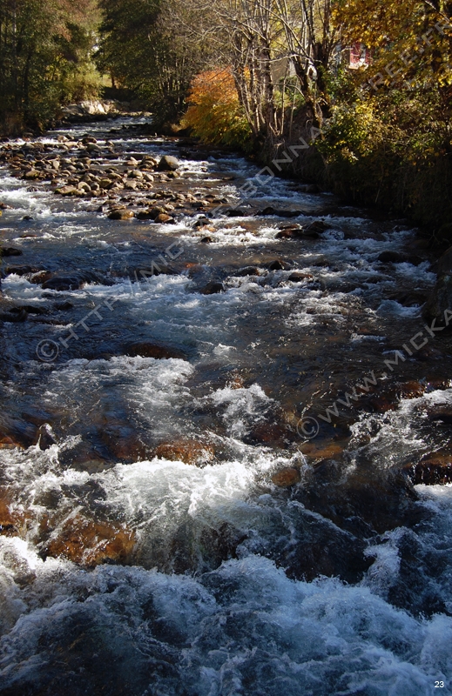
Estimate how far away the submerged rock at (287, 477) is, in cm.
518.0
